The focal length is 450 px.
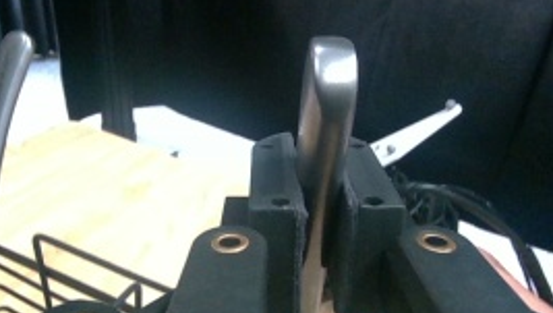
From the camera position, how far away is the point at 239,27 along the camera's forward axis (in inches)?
53.14

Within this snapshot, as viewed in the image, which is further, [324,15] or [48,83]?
[48,83]

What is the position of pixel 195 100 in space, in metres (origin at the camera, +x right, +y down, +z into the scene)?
(-0.282, -0.194, 1.560)

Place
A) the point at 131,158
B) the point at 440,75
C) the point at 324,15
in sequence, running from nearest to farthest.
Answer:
the point at 131,158, the point at 440,75, the point at 324,15

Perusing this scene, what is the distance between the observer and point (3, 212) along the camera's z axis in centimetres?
42.3

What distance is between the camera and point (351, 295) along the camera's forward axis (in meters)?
0.08

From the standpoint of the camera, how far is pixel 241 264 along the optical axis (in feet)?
0.22

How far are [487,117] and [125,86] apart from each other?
1092 millimetres

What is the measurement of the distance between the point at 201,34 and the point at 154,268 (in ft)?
3.82

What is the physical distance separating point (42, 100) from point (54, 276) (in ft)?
6.53

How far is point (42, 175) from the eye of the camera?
48.3cm

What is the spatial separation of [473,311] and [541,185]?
1176mm

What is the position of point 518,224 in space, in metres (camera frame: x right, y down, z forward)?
(0.606, 0.171, 1.136)

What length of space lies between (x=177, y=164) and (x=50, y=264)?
19.0cm

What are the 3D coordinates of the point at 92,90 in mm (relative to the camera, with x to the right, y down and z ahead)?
(-604, -217, 1454)

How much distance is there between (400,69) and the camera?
1135mm

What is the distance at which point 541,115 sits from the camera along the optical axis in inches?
39.89

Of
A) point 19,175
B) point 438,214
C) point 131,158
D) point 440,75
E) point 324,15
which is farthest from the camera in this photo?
point 324,15

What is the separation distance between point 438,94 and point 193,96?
2.679 ft

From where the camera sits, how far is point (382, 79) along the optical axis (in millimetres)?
1171

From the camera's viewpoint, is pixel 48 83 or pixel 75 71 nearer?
pixel 75 71

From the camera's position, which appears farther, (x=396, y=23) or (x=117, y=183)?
(x=396, y=23)

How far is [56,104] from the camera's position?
1.94 metres
